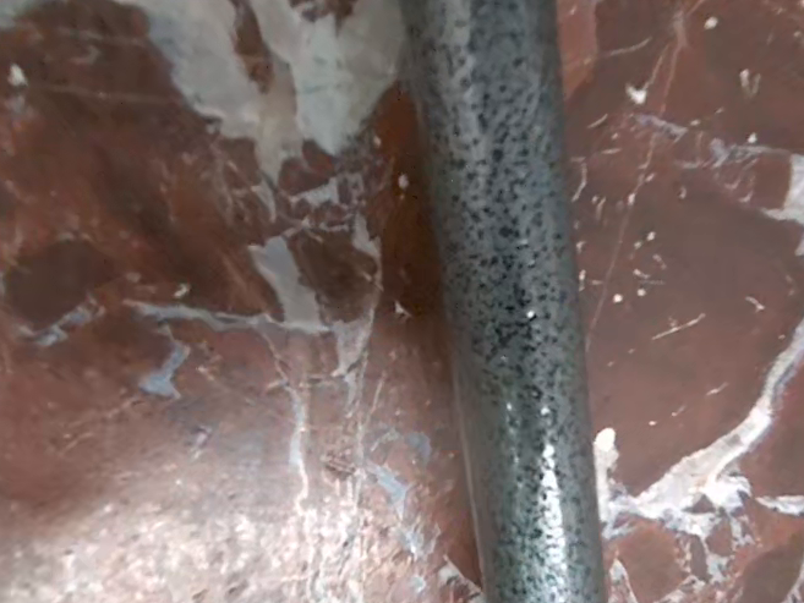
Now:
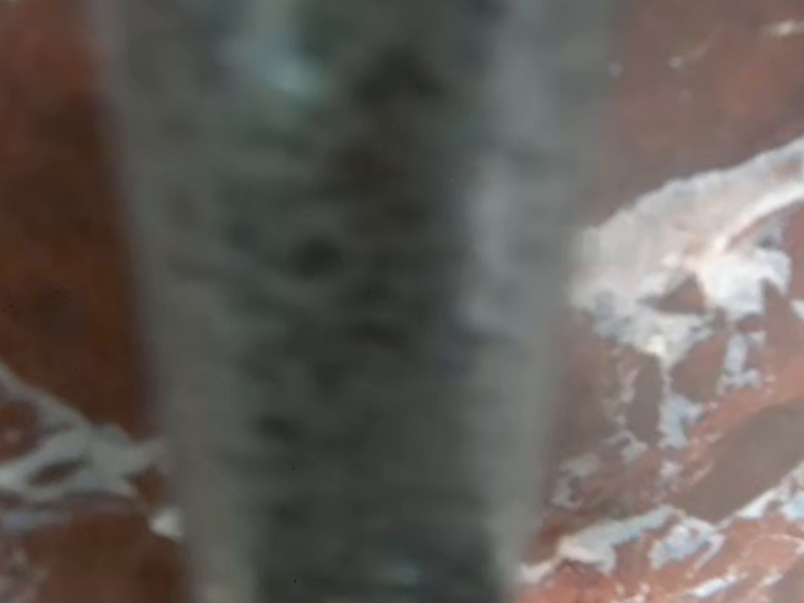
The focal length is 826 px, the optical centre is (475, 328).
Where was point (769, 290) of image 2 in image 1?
[742, 495]
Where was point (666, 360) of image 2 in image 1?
[702, 536]
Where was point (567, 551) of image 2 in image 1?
out of view
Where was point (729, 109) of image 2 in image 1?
[700, 425]
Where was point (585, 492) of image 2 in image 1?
out of view
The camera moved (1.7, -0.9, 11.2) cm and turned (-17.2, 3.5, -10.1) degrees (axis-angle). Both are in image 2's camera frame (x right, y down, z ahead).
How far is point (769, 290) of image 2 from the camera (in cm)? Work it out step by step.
Match in image 1: (742, 495)
Lens distortion: small, but non-square pixels can throw off triangulation
Depth by eye ≈ 9.1 cm
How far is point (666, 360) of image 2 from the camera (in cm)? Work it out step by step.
Match in image 1: (702, 536)
Lens distortion: small, but non-square pixels can throw off triangulation
Depth by eye ≈ 9.0 cm
